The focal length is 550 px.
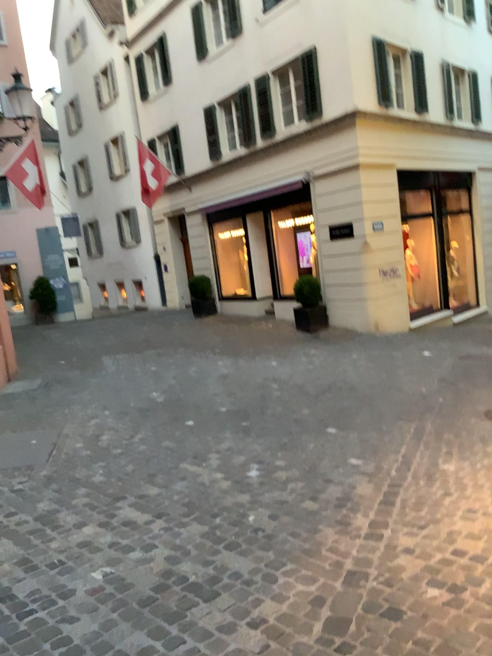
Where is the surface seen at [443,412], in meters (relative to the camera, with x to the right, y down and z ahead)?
(1.72, 0.79, 4.73)

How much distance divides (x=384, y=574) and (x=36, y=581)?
1.72m

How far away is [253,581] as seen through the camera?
262 centimetres

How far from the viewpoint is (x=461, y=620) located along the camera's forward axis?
2205 mm

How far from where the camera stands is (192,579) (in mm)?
2670

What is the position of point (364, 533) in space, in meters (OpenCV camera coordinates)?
(0.66, 1.18, 3.05)

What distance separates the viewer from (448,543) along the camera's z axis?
2.85 metres

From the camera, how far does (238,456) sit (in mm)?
4375

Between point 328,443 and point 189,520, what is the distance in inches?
59.9

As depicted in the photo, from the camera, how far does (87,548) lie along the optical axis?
121 inches

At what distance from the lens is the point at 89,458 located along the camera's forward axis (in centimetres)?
459

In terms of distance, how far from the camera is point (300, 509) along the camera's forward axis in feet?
11.1

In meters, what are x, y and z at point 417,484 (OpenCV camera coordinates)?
(1.13, 1.07, 3.59)

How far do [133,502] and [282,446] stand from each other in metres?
1.35

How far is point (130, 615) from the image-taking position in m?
2.37
